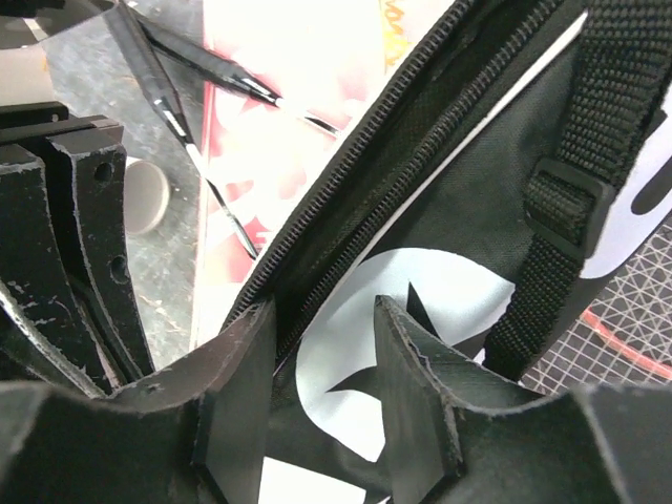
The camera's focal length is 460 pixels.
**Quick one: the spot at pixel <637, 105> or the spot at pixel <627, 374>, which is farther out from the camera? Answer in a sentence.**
Out of the spot at pixel <627, 374> and the spot at pixel <637, 105>, the one further from the camera is the spot at pixel <627, 374>.

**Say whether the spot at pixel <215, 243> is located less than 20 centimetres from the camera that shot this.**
No.

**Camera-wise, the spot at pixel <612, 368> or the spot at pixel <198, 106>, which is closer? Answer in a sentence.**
Of the spot at pixel <612, 368> and the spot at pixel <198, 106>, the lower depth value goes to the spot at pixel <612, 368>.

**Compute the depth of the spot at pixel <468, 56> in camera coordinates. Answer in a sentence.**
The depth at the spot at pixel <468, 56> is 11.0 centimetres.

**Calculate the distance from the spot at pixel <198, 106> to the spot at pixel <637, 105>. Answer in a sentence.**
The distance separating the spot at pixel <198, 106> and the spot at pixel <637, 105> is roughly 37.7 centimetres.

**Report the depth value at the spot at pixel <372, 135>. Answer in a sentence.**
The spot at pixel <372, 135> is at a depth of 11.5 centimetres.

